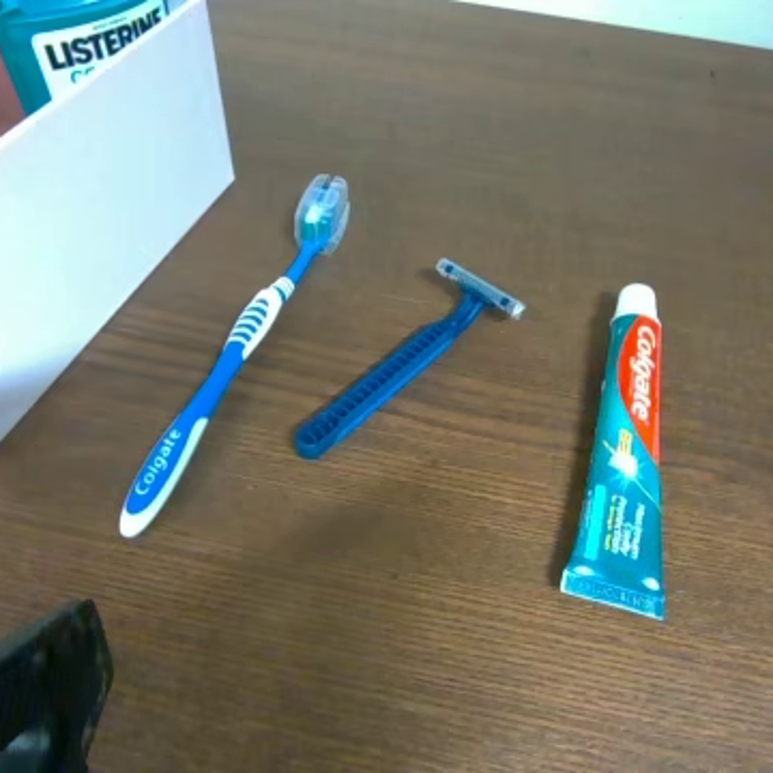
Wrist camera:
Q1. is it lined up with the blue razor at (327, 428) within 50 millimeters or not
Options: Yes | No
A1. No

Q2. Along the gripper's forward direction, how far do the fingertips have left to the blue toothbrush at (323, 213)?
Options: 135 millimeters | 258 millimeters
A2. 258 millimeters

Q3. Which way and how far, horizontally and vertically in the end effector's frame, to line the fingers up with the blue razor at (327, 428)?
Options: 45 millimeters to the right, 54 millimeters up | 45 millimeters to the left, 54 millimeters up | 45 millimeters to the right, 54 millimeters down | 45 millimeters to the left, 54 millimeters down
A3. 45 millimeters to the left, 54 millimeters down

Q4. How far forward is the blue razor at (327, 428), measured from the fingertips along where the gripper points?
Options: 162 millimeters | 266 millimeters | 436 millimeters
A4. 162 millimeters

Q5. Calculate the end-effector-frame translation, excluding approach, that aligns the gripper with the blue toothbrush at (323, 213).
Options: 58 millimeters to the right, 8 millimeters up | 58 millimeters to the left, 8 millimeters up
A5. 58 millimeters to the left, 8 millimeters up

